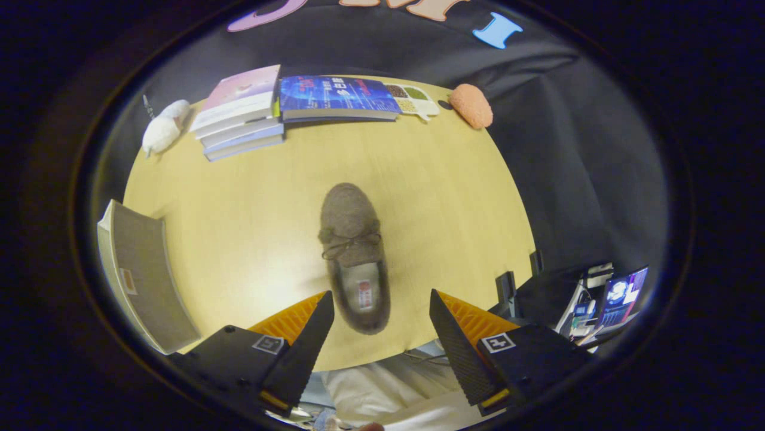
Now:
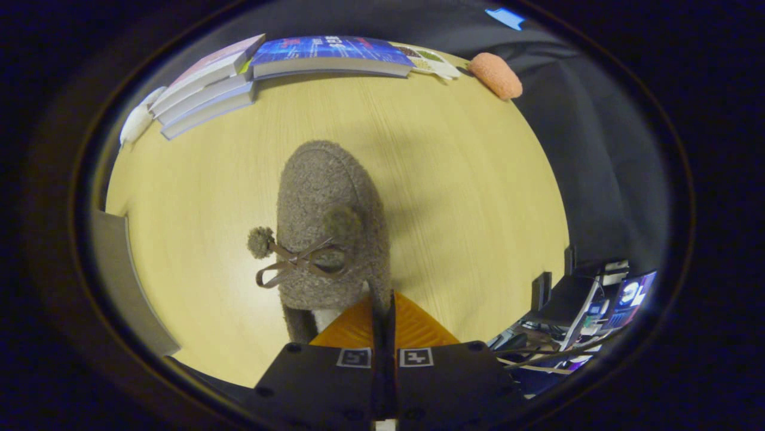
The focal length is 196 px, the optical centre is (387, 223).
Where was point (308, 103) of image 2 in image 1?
[324, 143]
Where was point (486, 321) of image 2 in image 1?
hidden
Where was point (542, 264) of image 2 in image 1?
[504, 264]
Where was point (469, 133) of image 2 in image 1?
[441, 165]
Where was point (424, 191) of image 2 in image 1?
[404, 209]
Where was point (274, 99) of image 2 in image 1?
[299, 138]
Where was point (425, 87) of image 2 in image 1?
[409, 127]
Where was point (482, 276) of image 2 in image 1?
[448, 269]
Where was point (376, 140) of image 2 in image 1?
[372, 175]
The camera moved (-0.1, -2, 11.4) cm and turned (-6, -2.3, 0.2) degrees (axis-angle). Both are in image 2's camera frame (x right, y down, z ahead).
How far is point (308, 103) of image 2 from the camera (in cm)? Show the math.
Match in image 1: (324, 143)
Lens distortion: too large to triangulate
Depth by eye ≈ 20.1 cm
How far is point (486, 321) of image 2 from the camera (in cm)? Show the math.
Match in image 1: hidden, so can't triangulate
Depth by eye ≈ 23.1 cm
